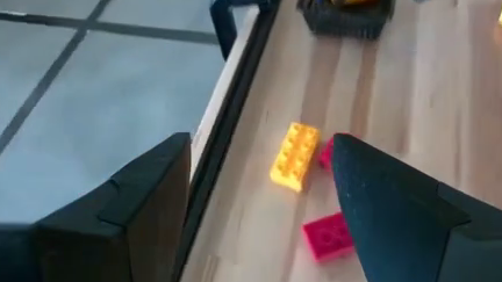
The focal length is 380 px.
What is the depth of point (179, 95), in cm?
164.6
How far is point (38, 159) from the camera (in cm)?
161.7
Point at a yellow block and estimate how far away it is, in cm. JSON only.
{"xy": [289, 170], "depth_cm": 37.7}
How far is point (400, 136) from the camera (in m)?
0.397
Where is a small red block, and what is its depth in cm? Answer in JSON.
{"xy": [325, 232], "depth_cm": 33.3}
